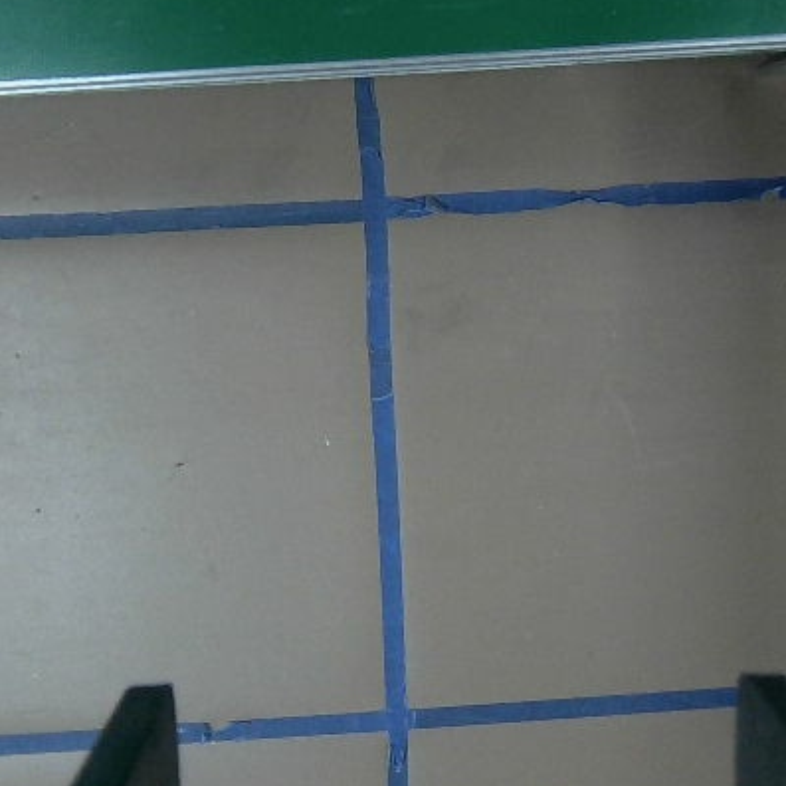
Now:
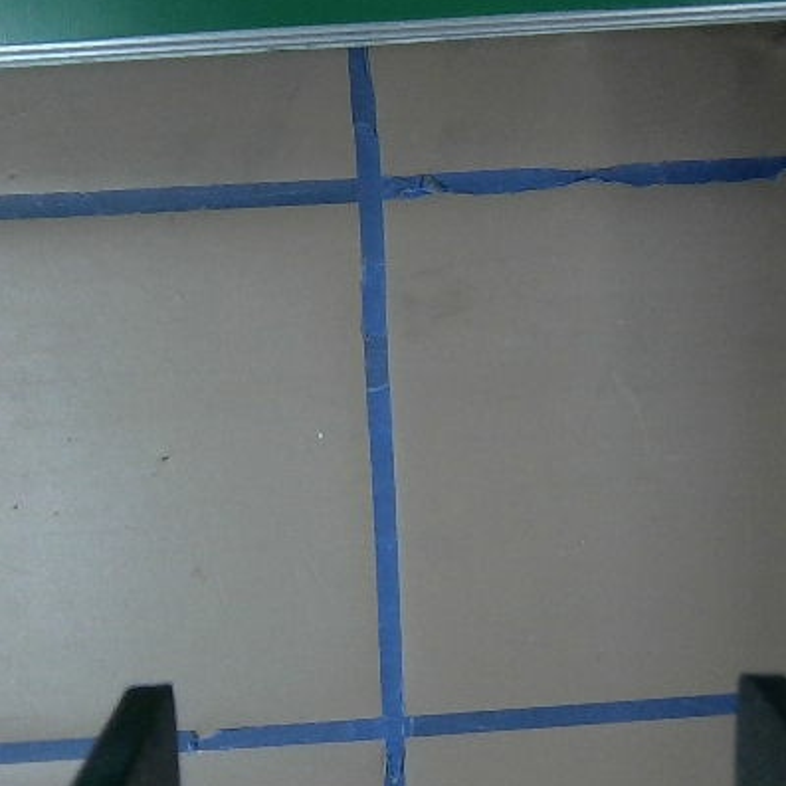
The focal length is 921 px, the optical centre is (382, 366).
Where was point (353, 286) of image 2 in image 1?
[359, 300]
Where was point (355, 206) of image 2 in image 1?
[361, 226]
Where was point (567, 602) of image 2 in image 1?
[562, 601]
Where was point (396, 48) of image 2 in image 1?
[398, 78]
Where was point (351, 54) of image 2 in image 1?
[357, 82]
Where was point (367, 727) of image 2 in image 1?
[371, 719]
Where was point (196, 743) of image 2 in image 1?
[210, 734]
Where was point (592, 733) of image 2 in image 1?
[587, 726]
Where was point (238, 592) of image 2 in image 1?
[249, 591]
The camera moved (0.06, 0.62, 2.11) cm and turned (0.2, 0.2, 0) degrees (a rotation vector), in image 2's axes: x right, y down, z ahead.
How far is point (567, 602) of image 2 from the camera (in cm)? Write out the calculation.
Same point in image 1: (562, 601)
Lens distortion: small
Corrected for the turn = (562, 601) rotated by (-0.2, -0.2, 0) degrees = (559, 604)
Shift in x = 559 - 567 = -8 px, too small to triangulate
Depth ≈ 41.9 cm
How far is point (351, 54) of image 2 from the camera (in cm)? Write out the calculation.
Same point in image 1: (357, 82)
Lens distortion: small
Corrected for the turn = (357, 82) rotated by (-0.2, -0.2, 0) degrees = (354, 85)
Shift in y = 85 - 54 = 31 px
Pixels from centre = 85 - 366 = -281 px
Depth = (focal length * move down - pixels from centre * move ahead) / shift = (921 * 0.62 - (-281) * 2.11) / 31 = (571.02 - (-592.91)) / 31 = 1163.93 / 31 = 37.5 cm
